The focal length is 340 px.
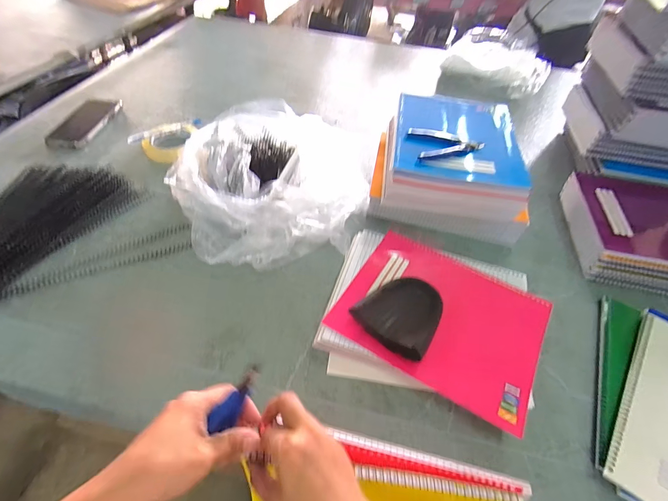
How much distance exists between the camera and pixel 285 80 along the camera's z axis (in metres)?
0.948

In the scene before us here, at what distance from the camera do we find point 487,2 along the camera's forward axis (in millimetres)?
1833

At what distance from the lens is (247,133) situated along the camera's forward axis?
67.0 cm

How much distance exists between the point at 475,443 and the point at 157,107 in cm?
87.5

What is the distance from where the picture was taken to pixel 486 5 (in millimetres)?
1838

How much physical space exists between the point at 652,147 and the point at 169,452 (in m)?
0.997

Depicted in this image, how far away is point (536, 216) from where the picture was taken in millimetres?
626

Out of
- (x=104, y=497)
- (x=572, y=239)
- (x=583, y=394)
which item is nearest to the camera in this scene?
(x=104, y=497)

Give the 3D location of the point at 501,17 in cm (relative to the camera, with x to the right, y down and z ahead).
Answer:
(88.6, -123.2, 180.2)

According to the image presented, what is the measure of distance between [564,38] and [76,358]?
2.130m

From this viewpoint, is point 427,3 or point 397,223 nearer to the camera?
point 397,223

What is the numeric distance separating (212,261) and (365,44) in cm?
109.0

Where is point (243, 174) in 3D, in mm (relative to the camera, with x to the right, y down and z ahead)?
(-143, -120, 537)

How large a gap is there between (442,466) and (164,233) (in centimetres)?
49.2

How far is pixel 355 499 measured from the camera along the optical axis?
261 millimetres

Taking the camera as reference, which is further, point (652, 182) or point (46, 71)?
point (46, 71)

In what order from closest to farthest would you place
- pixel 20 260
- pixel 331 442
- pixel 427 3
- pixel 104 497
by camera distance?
pixel 104 497, pixel 331 442, pixel 20 260, pixel 427 3

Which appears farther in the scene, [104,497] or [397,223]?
[397,223]

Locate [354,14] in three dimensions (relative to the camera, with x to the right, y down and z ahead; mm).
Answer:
(102, -1197, 1732)

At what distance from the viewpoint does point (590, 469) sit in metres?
0.362

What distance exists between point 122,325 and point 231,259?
15.7cm

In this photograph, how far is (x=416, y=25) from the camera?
2.173 meters

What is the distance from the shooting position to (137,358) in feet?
1.327
